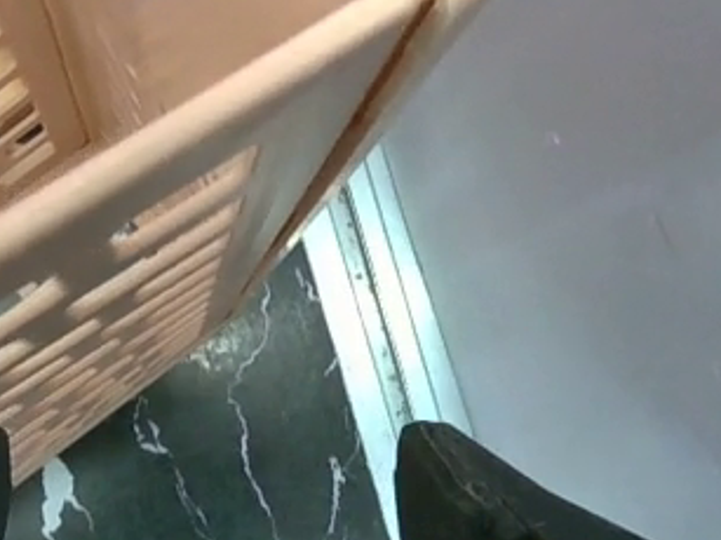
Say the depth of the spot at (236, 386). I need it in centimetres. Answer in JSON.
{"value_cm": 33.0}
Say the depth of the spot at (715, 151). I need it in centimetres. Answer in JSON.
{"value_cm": 19.1}
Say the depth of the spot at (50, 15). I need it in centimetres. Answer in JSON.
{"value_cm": 20.3}
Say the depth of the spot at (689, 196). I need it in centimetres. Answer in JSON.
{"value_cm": 20.2}
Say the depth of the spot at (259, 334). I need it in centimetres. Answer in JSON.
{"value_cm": 33.4}
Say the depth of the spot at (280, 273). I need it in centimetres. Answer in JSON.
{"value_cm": 33.8}
